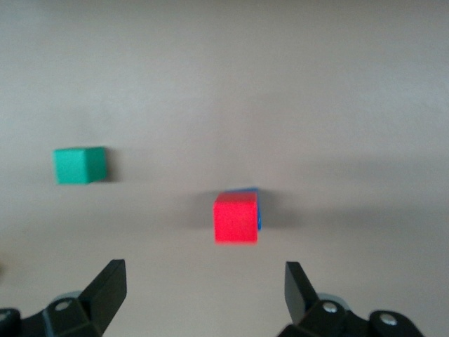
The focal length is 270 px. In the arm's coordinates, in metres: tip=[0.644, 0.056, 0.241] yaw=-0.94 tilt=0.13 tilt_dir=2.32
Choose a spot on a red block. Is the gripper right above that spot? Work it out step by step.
Red block: at (234, 208)
Going straight down, the gripper lands at: (233, 202)
Gap right in the picture ≈ 0.002 m
Gap up in the picture ≈ -0.006 m
Picture right, in the arm's axes = (cos(yaw), sin(yaw)) = (cos(-0.94), sin(-0.94)) = (0.590, -0.808)
Picture up, in the arm's axes = (-sin(yaw), cos(yaw)) = (0.808, 0.590)
Move = gap right × picture right + gap up × picture up = 0.002 × (0.590, -0.808) + (-0.006) × (0.808, 0.590) = (-0.004, -0.005) m
Target = tip + move = (0.644, 0.056) + (-0.004, -0.005) = (0.640, 0.051) m
Length of the move = √((-0.004)² + (-0.005)²) = 0.006 m
Lined up (within 0.02 m)? 0.006 < 0.02, so yes
